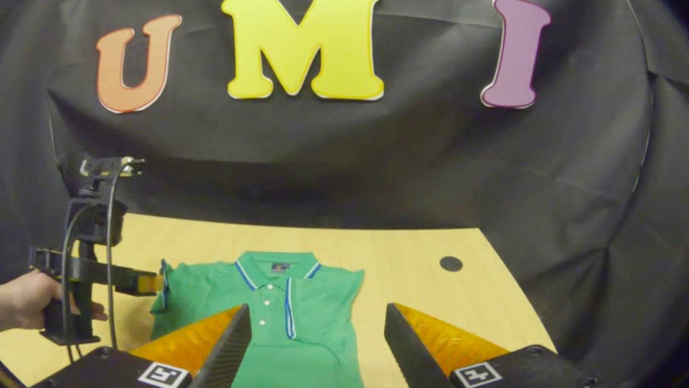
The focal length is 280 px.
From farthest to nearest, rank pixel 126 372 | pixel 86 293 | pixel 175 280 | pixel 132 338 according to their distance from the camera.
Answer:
1. pixel 175 280
2. pixel 132 338
3. pixel 86 293
4. pixel 126 372

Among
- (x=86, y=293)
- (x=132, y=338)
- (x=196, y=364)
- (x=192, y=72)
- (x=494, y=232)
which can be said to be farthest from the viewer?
(x=494, y=232)

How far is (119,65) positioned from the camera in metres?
0.50

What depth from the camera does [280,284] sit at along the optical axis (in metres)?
0.47

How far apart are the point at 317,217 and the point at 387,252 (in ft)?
0.73

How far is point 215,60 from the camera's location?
1.713 ft

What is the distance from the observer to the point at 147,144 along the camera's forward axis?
0.61 meters

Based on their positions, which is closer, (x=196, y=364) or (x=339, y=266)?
(x=196, y=364)

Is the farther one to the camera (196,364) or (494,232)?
(494,232)

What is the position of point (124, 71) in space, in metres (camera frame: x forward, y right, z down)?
(0.508, -0.558, -0.383)

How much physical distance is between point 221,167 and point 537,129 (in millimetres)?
798

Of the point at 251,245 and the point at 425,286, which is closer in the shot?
the point at 425,286

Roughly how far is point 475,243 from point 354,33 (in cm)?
60.0

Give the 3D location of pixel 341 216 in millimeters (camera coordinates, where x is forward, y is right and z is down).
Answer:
(718, -7, 63)

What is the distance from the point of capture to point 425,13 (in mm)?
458

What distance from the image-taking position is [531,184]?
2.117 ft

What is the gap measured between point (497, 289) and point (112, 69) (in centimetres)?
110.9

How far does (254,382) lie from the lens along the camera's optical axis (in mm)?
281

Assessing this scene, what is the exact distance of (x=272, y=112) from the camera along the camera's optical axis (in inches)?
23.08

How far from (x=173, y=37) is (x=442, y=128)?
0.67 metres

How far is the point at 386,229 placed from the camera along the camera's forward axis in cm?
73.6

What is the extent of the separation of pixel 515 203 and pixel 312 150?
56.4 centimetres

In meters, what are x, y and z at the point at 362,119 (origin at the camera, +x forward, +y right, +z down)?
(0.592, 0.041, -0.183)
